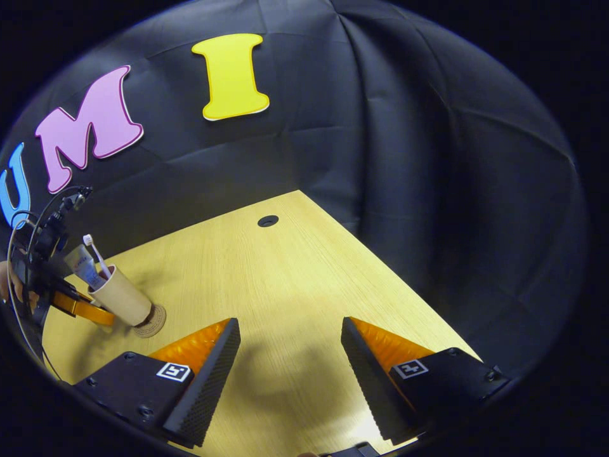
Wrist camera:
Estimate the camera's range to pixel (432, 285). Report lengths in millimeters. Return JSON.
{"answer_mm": 493}
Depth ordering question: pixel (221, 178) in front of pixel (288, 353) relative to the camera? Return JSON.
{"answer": false}
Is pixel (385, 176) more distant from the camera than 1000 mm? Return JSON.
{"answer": false}
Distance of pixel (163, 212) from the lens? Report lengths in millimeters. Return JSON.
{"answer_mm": 484}
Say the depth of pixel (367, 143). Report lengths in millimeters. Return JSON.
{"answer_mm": 493}
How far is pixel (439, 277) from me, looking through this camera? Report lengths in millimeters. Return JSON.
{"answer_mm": 469}
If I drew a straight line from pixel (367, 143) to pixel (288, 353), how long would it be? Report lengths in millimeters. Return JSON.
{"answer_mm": 555}
